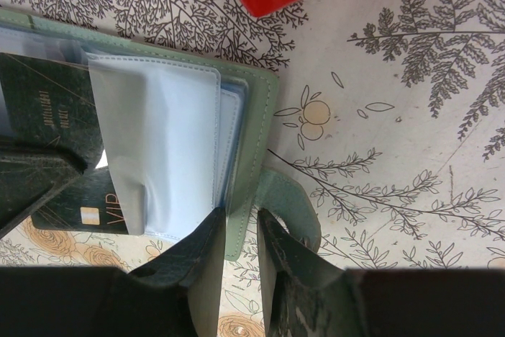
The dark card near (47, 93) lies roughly 4 inches from the fingertips.
